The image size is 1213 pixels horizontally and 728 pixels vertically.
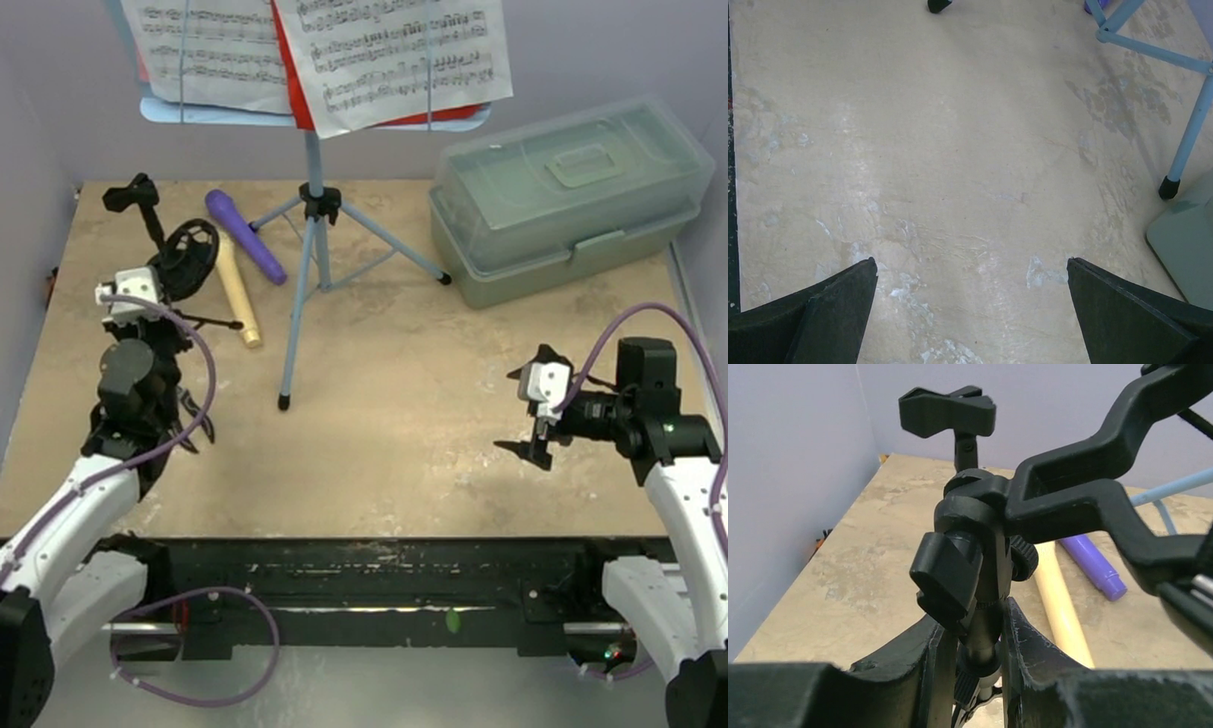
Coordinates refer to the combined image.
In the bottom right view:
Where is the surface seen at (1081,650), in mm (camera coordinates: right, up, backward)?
(115, -107, -327)

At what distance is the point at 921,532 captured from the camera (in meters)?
0.491

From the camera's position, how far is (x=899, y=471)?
0.601m

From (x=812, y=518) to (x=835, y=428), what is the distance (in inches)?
5.57

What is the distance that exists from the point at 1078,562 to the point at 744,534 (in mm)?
398

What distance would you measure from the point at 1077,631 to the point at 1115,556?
161 mm

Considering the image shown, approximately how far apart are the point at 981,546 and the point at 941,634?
0.098ft

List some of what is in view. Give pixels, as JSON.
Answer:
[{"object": "black mic holder", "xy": [972, 515]}]

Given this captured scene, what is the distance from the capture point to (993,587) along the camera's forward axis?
0.096 m

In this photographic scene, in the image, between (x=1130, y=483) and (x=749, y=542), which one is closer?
(x=749, y=542)

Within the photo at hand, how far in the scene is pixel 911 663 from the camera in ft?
0.239

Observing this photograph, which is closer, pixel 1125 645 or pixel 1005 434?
pixel 1125 645

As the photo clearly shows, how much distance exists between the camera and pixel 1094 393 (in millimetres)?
475

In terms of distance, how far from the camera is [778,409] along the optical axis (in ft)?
1.310

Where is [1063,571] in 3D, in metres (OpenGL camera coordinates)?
(0.126, -0.034, -0.434)

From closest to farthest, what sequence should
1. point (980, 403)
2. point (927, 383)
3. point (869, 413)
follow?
point (980, 403)
point (927, 383)
point (869, 413)

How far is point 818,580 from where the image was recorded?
1.432 feet

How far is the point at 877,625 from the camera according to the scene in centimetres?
38.8
